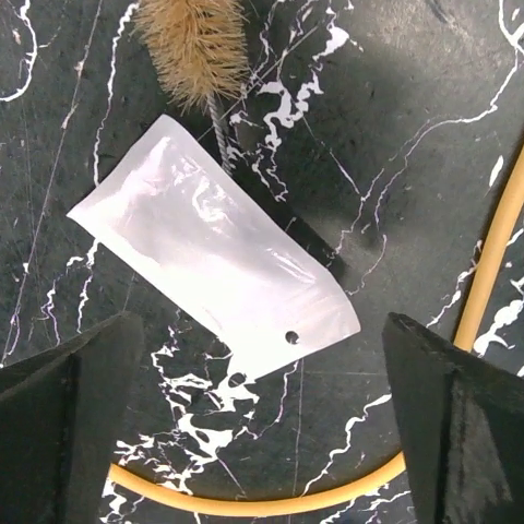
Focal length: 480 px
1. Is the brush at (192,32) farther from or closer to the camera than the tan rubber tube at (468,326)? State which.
Closer
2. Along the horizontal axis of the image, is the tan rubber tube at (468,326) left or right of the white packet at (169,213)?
Right
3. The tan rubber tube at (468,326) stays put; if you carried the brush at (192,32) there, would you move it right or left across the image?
Right
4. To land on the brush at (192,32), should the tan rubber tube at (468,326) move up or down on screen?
Up
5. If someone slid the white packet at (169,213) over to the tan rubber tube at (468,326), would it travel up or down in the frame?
Down
